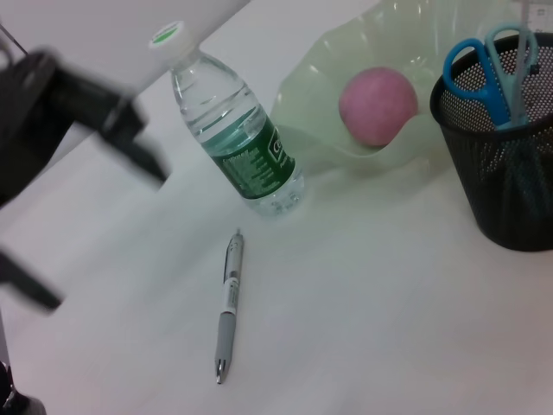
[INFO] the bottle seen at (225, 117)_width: 2.3 in
